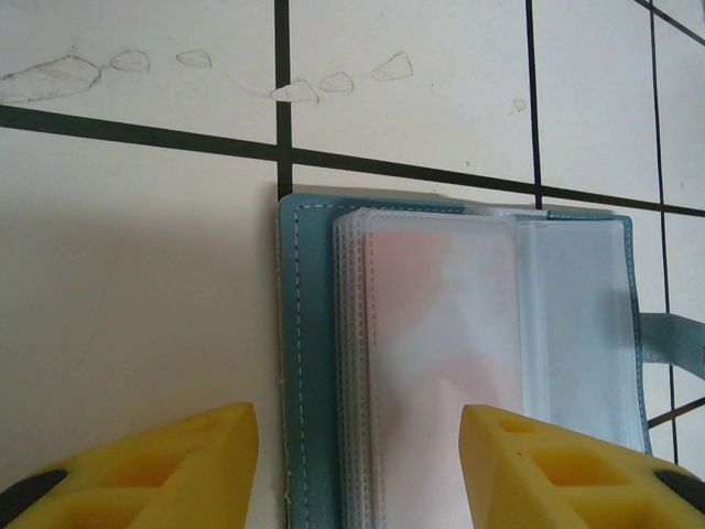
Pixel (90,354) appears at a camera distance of 8 cm.
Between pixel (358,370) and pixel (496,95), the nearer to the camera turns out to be pixel (358,370).
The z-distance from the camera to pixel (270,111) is 10 cm.
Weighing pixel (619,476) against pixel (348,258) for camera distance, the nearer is pixel (619,476).
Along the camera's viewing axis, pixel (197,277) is 9 cm out.
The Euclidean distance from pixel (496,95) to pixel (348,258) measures 9 cm.
